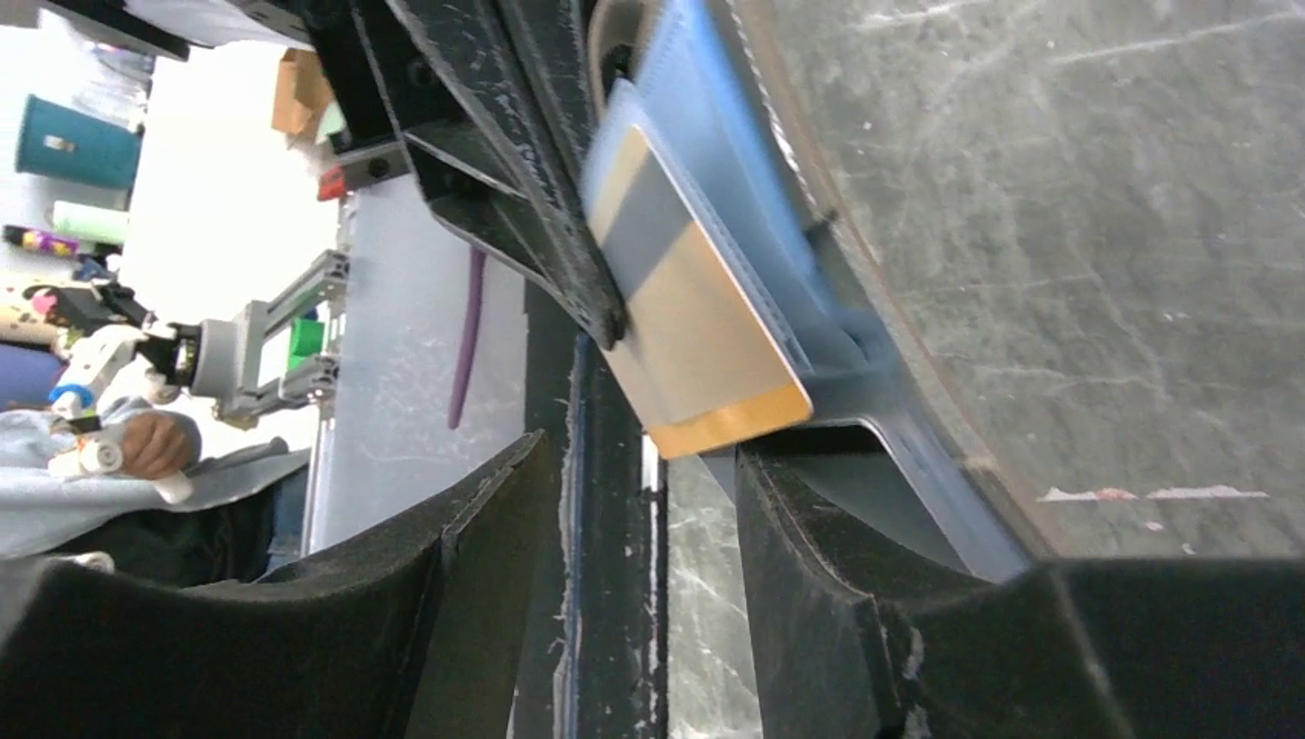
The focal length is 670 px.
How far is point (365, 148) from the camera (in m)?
0.183
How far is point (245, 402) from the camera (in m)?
0.882
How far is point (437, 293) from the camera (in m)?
0.550
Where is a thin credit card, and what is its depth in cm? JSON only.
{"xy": [708, 381], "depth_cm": 12.7}
